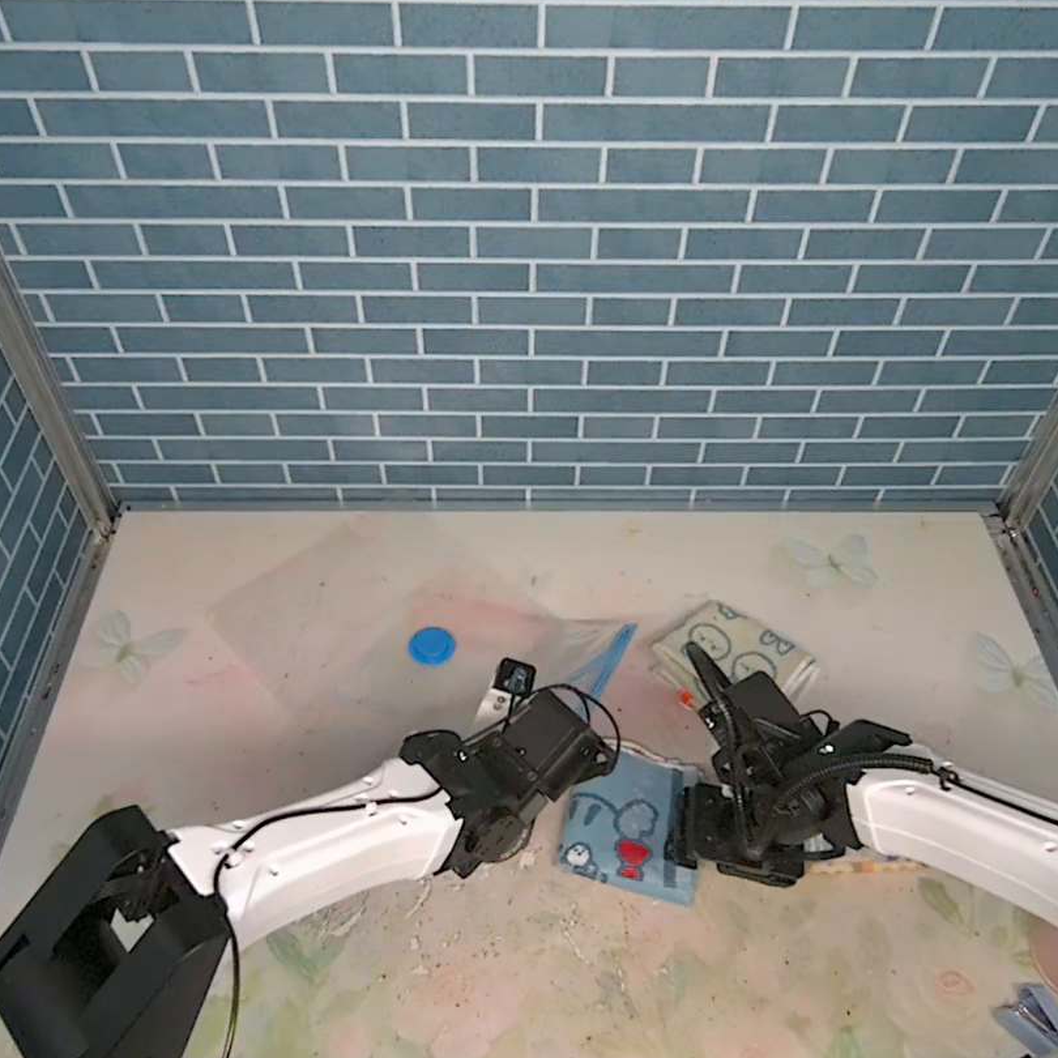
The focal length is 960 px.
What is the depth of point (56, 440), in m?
1.164
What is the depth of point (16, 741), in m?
1.073
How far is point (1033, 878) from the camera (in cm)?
52.1
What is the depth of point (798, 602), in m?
1.148
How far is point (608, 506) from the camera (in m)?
1.262
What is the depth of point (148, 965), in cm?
43.7
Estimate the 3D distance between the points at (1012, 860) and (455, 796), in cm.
32.2
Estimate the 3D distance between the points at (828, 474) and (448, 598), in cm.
51.8
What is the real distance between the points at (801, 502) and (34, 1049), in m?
1.074
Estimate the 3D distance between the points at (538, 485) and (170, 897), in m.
0.849
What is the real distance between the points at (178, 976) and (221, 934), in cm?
2.5
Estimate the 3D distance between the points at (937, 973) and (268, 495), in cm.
94.4
